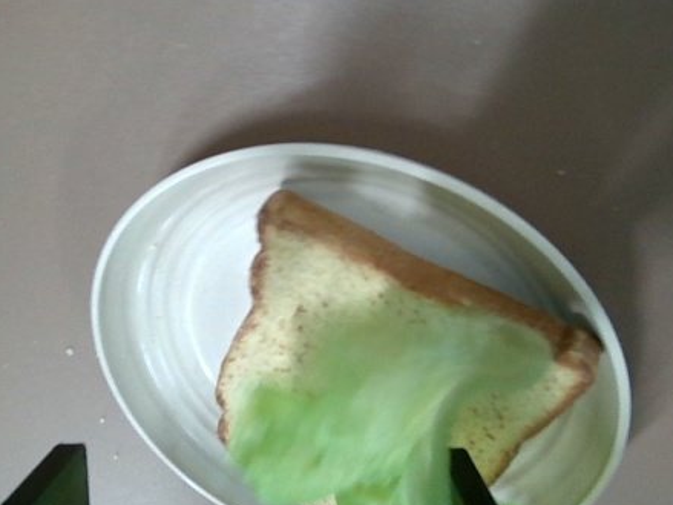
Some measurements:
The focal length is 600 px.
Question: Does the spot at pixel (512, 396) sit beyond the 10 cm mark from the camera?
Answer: yes

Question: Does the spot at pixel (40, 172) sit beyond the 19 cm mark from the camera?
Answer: yes

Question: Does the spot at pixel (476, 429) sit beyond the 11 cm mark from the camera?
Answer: yes

